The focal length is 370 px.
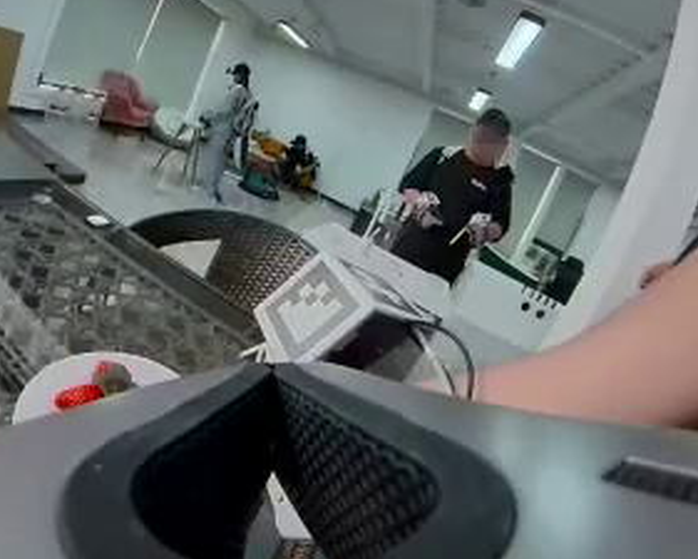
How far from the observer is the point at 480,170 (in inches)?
67.83

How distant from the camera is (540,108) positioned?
4233 millimetres

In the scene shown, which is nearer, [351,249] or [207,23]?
[351,249]

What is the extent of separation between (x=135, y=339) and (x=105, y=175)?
2.96m

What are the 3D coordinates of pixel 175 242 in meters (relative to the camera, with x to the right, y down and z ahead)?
(-0.382, -0.072, 0.775)

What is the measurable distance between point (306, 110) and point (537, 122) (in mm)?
2813

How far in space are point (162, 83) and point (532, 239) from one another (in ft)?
17.20

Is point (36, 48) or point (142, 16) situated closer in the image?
point (36, 48)

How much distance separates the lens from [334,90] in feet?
13.73

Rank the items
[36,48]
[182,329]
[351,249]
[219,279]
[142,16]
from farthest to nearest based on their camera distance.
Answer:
[142,16] → [36,48] → [351,249] → [219,279] → [182,329]

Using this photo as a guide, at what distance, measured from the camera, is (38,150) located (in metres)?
2.01

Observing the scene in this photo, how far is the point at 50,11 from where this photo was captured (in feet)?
7.36

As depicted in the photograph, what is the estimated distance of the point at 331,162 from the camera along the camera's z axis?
4440mm

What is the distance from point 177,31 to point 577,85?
470.7 centimetres

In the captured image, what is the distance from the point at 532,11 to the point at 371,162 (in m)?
2.46

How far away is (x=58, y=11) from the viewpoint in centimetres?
229.2

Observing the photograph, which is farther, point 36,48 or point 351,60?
point 351,60

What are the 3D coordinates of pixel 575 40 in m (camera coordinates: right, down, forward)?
(1.916, -1.759, 2.507)

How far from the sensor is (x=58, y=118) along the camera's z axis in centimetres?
294.2

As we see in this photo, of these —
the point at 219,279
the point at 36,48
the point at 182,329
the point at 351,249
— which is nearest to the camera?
the point at 182,329

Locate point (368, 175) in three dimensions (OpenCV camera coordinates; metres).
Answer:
(0.264, -1.235, 4.441)

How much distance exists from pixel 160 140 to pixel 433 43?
135.83 inches

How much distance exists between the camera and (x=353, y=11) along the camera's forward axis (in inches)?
138.73
